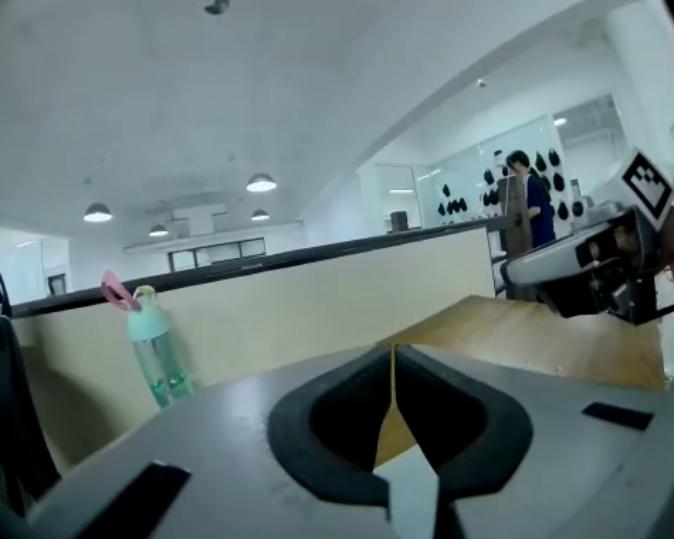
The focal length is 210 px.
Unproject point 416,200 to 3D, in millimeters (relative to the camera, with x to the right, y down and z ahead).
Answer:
(1413, -1249, 3529)

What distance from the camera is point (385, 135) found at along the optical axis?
2013 millimetres

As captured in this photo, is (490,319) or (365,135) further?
(365,135)

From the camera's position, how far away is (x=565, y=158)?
144.6cm

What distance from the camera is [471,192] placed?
281.7 centimetres

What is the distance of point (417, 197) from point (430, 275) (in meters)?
3.37

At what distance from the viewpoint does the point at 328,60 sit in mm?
1933

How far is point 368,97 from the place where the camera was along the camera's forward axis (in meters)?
2.01

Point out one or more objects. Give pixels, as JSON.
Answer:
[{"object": "green water bottle", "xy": [158, 345]}]

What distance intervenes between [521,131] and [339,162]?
2704 millimetres

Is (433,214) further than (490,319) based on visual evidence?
Yes

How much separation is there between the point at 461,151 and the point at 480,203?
3.175 feet

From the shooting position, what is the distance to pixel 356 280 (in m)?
0.54

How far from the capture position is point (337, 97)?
2.65 metres

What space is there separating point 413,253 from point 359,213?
9.184 ft

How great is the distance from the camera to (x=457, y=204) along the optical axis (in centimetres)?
309.0

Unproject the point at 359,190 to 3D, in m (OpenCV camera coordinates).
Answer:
(0.320, -1.204, 3.111)
